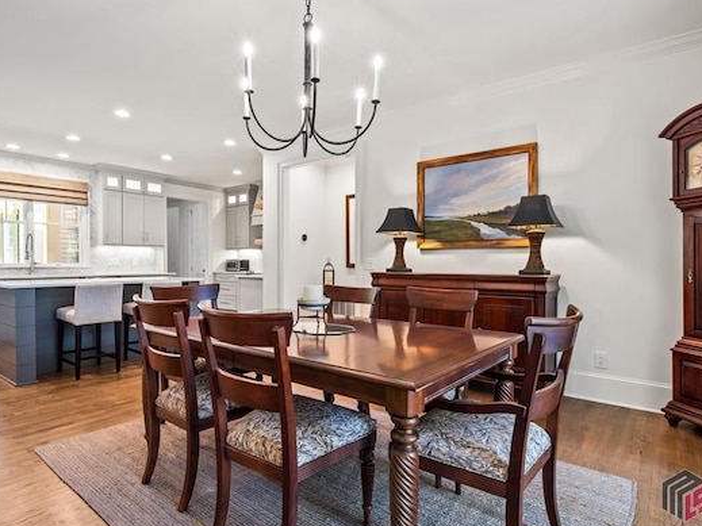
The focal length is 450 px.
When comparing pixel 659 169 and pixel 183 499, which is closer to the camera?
pixel 183 499

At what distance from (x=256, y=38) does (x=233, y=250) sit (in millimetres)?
5875

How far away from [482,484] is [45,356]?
419 cm

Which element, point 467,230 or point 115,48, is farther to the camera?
point 467,230

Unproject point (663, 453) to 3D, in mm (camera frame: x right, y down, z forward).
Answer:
(1700, 1039, 2482)

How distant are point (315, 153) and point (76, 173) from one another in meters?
4.05

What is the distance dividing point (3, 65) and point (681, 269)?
5.10 m

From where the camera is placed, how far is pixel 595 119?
341 cm

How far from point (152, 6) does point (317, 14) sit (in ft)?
3.15

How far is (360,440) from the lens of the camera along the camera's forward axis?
169 centimetres

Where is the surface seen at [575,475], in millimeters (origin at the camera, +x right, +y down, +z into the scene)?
(1095, 1038, 2213)

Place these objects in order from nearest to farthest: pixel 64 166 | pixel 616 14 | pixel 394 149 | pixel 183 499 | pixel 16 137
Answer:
pixel 183 499 → pixel 616 14 → pixel 394 149 → pixel 16 137 → pixel 64 166

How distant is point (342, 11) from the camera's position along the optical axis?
2677 millimetres

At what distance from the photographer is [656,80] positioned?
319 centimetres

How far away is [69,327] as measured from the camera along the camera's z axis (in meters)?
4.27

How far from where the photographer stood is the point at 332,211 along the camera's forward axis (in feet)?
20.5

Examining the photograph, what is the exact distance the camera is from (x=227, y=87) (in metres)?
3.84

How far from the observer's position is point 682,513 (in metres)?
1.90

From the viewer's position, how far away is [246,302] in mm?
6947

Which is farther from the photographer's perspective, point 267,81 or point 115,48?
point 267,81

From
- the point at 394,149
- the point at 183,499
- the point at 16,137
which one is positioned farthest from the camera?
the point at 16,137

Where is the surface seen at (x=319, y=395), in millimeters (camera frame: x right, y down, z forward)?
(-246, 1036, 3491)

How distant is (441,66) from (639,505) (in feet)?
9.91
